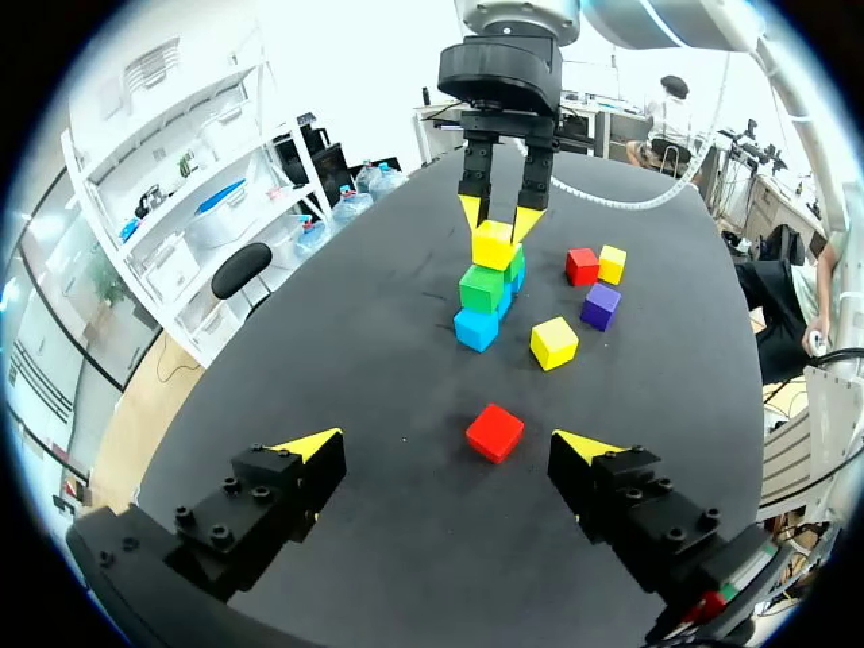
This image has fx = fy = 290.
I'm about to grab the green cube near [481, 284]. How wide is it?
Approximately 3.7 centimetres.

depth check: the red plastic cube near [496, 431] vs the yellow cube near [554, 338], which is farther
The yellow cube.

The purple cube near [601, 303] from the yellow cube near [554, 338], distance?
Approximately 6.7 centimetres.

